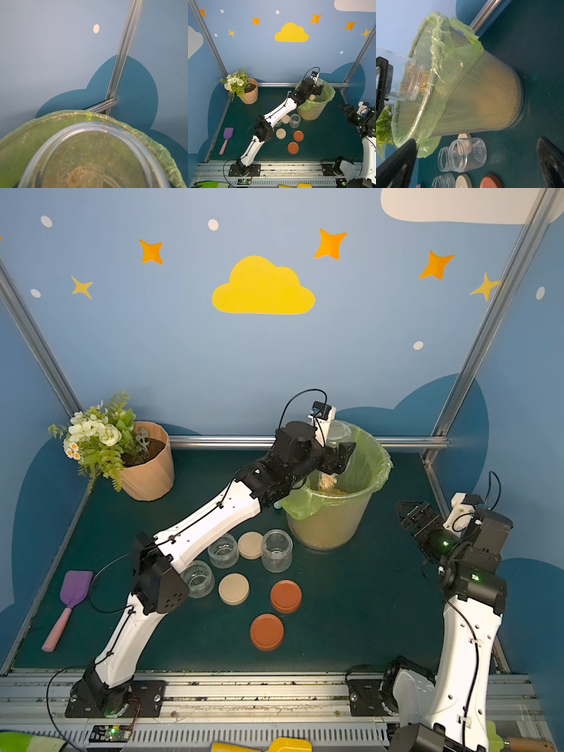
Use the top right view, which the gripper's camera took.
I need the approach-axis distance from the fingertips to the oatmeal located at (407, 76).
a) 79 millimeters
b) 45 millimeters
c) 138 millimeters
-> c)
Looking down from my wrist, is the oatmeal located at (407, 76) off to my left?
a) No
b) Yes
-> b)
